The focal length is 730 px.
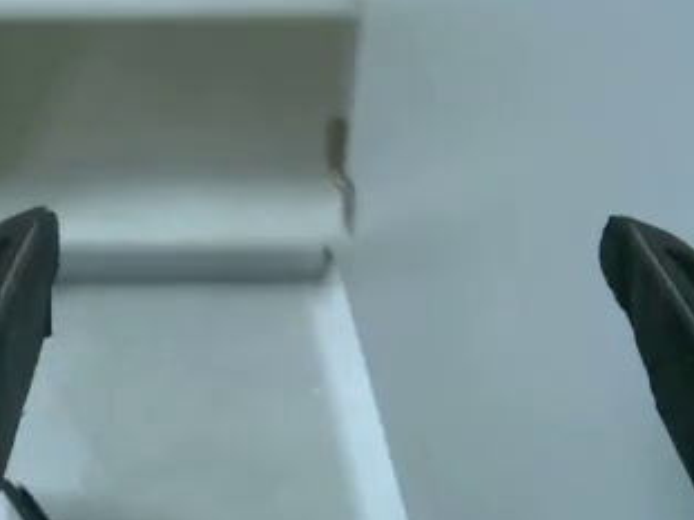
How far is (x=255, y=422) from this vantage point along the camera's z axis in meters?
0.747

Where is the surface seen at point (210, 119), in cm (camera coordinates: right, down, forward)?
(-14.9, -15.3, 77.8)

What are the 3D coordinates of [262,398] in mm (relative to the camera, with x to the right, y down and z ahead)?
(-91, 145, 760)

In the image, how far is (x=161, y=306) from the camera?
806 millimetres

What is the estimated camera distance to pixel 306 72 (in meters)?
0.819

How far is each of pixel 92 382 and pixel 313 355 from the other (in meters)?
0.239

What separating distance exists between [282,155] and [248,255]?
0.145 m

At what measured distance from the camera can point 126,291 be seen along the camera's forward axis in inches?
31.99

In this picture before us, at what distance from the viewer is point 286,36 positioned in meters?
0.845

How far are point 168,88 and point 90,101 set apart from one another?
0.288 feet

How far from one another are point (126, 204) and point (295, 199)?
0.173 m

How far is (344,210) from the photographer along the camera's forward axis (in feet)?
2.306

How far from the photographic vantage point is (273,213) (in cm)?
73.4

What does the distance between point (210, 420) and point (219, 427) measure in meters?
0.012

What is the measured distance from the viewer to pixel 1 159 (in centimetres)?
73.7

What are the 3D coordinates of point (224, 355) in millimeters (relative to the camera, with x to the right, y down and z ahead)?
(-135, 104, 782)

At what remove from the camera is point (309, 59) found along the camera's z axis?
0.829 metres
